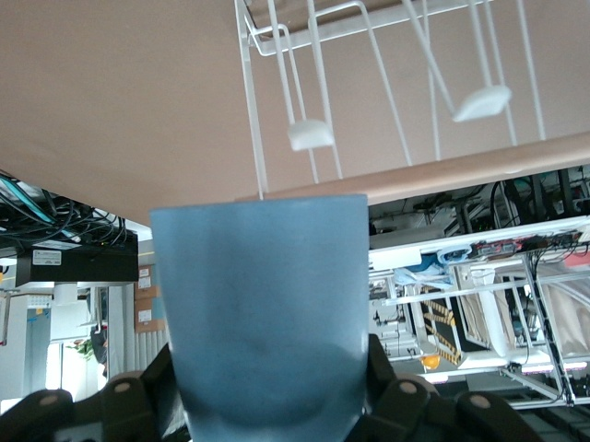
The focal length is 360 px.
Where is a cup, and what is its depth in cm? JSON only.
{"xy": [267, 312], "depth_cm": 10.1}
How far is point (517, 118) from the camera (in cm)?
53.1
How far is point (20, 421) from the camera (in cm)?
9.3
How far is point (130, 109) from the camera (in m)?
0.384
